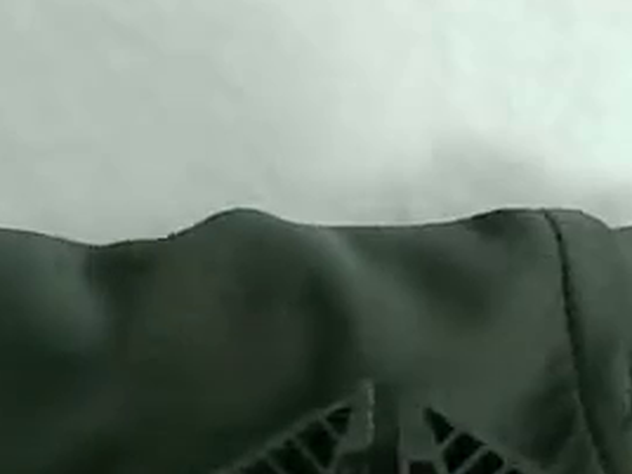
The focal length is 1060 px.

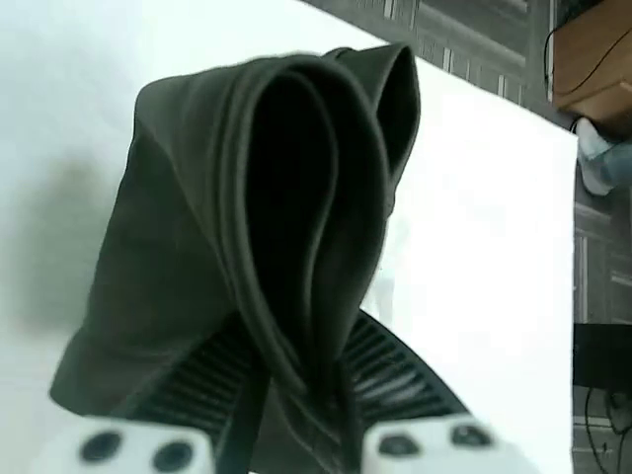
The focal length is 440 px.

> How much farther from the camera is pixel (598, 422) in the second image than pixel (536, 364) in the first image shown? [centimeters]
133.0
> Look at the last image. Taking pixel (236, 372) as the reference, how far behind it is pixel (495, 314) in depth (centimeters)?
27.3
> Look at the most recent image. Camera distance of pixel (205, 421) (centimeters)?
8.3
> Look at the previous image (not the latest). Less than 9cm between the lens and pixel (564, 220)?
nope
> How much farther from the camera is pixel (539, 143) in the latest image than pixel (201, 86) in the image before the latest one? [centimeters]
25.6
